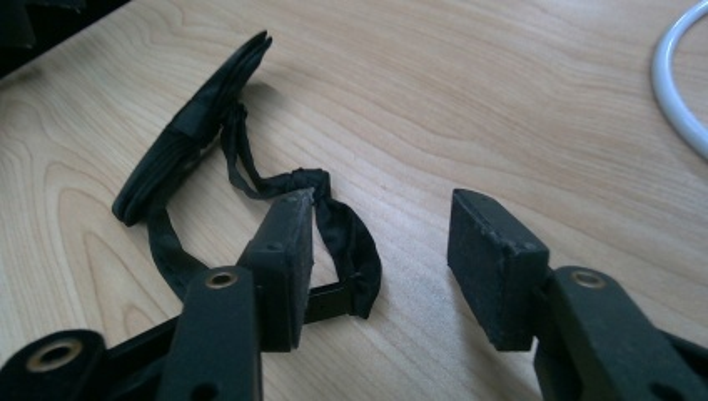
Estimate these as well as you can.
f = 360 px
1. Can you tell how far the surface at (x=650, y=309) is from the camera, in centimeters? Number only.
9.3
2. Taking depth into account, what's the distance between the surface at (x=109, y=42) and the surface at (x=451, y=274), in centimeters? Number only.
29.2
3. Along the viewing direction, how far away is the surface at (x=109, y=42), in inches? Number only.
10.3
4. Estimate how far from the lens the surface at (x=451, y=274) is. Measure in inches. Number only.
4.3
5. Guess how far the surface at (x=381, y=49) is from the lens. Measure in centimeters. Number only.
18.2
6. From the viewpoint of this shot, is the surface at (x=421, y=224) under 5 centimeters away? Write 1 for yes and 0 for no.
0
